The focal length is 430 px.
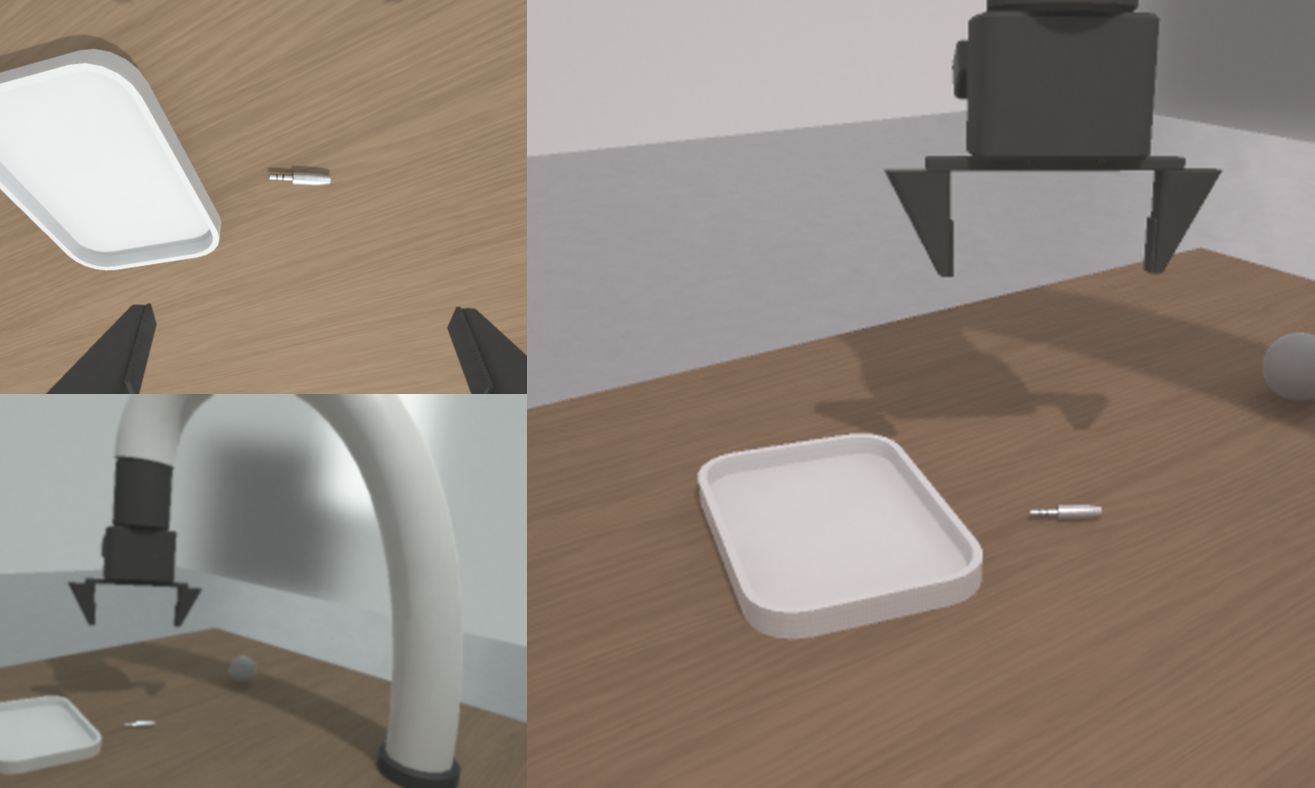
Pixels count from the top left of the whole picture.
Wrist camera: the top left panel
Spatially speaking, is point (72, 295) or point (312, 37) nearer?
point (312, 37)

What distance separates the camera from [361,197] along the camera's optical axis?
0.861ft

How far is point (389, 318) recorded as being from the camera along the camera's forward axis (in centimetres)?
37.0

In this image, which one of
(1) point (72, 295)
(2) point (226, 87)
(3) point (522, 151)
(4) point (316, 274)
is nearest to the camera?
(2) point (226, 87)

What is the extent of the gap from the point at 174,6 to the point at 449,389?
1.632ft

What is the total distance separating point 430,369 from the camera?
17.52 inches

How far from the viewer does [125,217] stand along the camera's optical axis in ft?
0.905

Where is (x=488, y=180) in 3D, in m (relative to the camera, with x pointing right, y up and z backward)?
(0.132, 0.010, -0.249)

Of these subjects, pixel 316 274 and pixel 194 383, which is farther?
pixel 194 383

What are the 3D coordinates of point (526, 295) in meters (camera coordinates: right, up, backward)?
(0.209, -0.079, -0.338)

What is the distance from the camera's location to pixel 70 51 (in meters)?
0.197

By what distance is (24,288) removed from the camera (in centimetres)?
34.8

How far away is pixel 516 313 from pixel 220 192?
0.911 ft

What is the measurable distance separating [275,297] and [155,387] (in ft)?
0.819

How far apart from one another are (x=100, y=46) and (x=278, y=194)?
0.415 feet

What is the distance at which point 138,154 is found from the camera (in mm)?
237

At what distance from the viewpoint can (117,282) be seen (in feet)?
1.108
